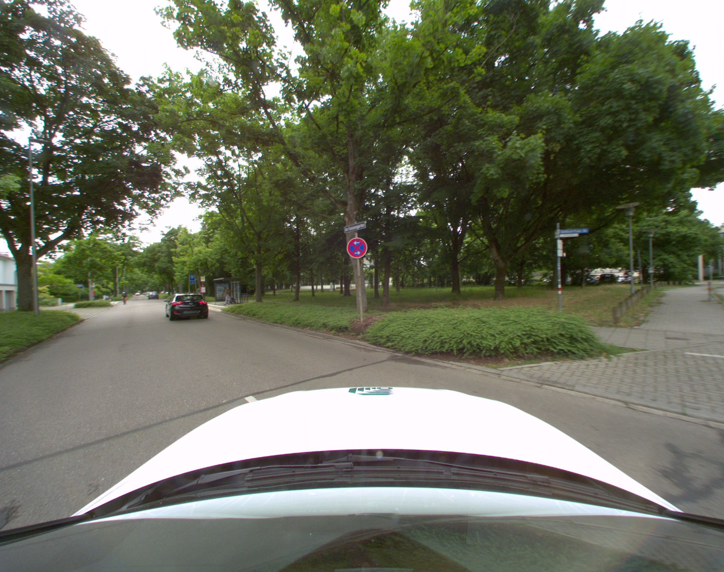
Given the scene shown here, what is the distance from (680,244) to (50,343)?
4383 centimetres

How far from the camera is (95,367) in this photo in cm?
585

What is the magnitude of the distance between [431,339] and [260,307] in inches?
475

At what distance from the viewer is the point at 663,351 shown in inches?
208

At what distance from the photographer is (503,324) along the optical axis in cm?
574

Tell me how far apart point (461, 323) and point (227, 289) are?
79.4ft

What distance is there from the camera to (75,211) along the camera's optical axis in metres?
13.7

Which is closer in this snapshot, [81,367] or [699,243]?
[81,367]

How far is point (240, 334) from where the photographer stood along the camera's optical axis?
976 cm

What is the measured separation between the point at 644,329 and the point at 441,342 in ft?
19.6

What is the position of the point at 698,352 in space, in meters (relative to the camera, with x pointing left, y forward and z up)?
(-6.23, 5.10, -1.26)

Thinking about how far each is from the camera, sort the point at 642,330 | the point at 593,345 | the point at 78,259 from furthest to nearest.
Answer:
the point at 78,259, the point at 642,330, the point at 593,345

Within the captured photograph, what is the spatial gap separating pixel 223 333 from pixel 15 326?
686 centimetres

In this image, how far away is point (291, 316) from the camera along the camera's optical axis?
11.2 metres

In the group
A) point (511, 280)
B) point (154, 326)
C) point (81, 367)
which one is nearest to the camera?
point (81, 367)

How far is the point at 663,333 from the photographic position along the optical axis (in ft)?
21.5

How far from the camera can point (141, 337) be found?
955 centimetres

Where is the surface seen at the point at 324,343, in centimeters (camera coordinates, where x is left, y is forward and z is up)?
(119, 762, -164)

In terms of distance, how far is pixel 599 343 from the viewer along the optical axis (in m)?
5.23

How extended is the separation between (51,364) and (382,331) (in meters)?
7.83

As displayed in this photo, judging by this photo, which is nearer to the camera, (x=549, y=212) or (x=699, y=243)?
(x=549, y=212)

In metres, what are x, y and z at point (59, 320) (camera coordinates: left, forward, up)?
(14.53, 12.80, -1.68)

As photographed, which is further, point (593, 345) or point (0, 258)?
point (0, 258)
